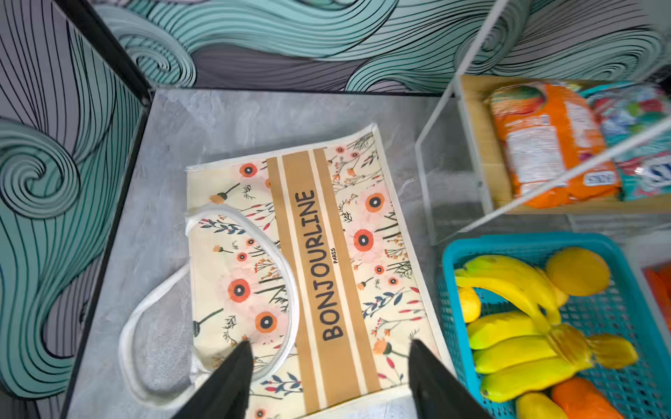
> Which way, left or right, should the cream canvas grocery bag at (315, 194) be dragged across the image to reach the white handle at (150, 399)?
Left
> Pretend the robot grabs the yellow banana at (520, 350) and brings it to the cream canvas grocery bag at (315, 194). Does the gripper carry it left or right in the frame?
Left
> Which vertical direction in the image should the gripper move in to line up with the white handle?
Down
